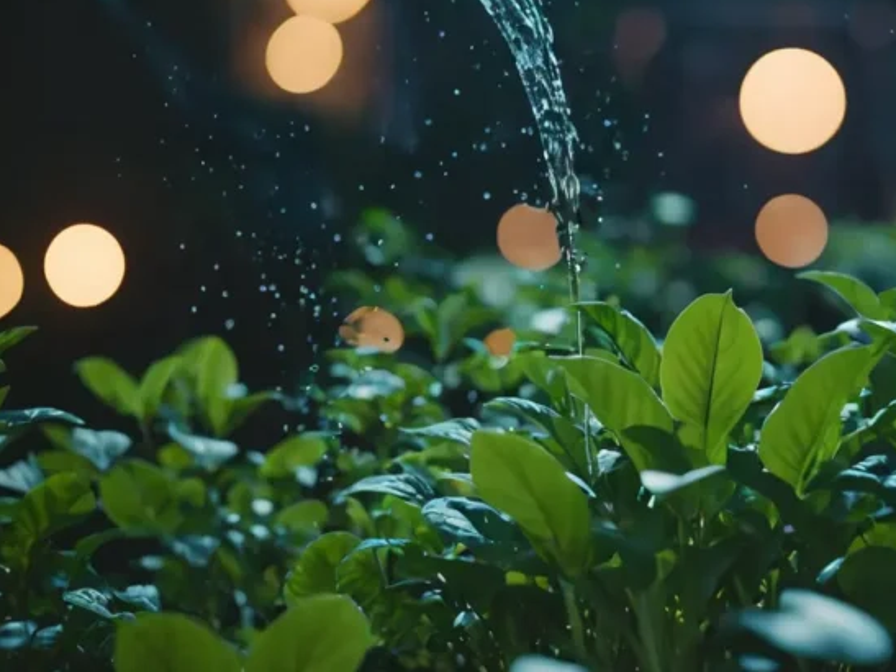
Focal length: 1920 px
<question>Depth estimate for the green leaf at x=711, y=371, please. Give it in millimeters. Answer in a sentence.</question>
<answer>The distance from the camera to the green leaf at x=711, y=371 is 862 mm.</answer>
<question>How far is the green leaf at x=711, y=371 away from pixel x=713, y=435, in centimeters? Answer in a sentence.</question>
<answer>Going straight from the green leaf at x=711, y=371 to pixel x=713, y=435 covers 2.9 cm.</answer>
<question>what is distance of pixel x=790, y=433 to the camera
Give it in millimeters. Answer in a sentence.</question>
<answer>The distance from the camera to pixel x=790, y=433 is 850 mm.</answer>
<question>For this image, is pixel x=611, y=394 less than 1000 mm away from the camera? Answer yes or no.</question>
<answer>Yes</answer>
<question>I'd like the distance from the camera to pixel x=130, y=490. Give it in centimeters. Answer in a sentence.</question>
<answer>From the lens, pixel x=130, y=490 is about 112.8 cm away.</answer>
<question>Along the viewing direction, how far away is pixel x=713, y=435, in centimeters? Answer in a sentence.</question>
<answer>Pixel x=713, y=435 has a depth from the camera of 86.5 cm.</answer>
